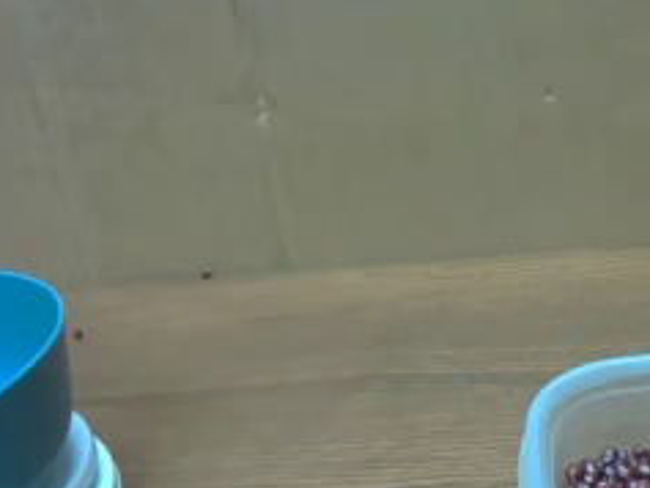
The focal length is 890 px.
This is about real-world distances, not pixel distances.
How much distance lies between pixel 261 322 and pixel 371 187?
0.119m

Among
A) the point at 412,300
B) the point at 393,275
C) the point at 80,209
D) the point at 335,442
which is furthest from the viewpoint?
the point at 80,209

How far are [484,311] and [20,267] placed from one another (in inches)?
13.78

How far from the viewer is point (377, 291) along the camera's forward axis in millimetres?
603

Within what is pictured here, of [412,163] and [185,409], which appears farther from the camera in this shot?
[412,163]

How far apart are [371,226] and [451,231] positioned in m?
0.056

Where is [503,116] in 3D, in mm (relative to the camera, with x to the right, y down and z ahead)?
(118, -85, 585)

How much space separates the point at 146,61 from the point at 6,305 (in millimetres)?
240

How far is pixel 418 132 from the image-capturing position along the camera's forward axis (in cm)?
60.2

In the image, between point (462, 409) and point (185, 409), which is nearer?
point (462, 409)

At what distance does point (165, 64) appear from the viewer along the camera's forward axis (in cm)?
62.1

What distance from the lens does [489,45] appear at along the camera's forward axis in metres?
0.568

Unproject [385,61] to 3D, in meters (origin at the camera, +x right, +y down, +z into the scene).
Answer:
(0.041, -0.118, 0.587)

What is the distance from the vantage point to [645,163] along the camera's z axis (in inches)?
22.62

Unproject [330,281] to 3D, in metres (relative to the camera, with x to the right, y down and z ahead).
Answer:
(0.006, 0.026, 0.631)

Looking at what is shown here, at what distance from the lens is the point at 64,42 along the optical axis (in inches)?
24.79

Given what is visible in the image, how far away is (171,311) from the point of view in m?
0.626

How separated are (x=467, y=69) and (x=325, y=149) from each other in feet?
0.366

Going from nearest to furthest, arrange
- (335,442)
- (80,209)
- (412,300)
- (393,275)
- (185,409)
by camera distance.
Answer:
(335,442) → (185,409) → (412,300) → (393,275) → (80,209)

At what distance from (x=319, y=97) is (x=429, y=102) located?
0.236 feet

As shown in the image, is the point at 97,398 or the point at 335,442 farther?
the point at 97,398

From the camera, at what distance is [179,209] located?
26.08 inches

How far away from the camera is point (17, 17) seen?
629 millimetres
